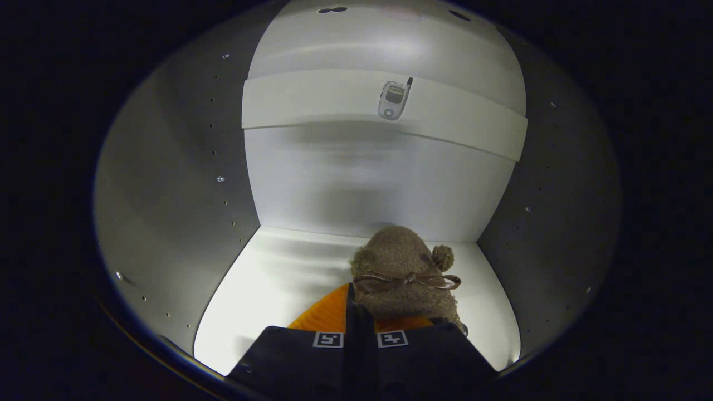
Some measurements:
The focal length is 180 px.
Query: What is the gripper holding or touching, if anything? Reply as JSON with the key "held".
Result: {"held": "a fuzzy brown item with a bow"}
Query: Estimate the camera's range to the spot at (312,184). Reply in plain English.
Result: Maybe 19.7cm.
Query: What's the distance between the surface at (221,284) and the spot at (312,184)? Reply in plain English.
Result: Looks like 17.1cm.
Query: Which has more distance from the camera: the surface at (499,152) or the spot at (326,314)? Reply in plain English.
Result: The surface at (499,152) is further away.
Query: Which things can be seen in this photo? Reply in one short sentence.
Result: There is a fuzzy brown item, a gripper with orange parts and square markers, and a white and grey enclosure with a picture of a phone.
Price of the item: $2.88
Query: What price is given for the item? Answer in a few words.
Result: $2.88
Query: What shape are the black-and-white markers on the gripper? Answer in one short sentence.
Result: The markers are square.
